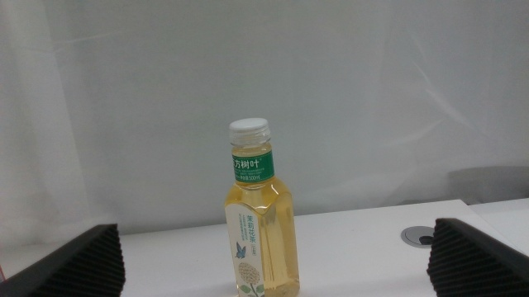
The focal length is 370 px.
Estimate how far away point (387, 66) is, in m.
0.56
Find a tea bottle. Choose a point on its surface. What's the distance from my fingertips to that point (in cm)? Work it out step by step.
Where the fingertips would meet: pixel (281, 250), depth ≈ 11.9 cm
Tea bottle: pixel (257, 218), depth ≈ 35.4 cm
Forward = object depth − fingertip depth = 35.4 − 11.9 = 23.5 cm
Right of the fingertips ≈ -0.9 cm
Down from the fingertips ≈ 3.2 cm
Distance = √(forward² + right² + down²) = √(23.5² + (-0.9)² + 3.2²) = 23.7 cm
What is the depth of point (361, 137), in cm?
59.7
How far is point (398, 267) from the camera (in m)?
0.45
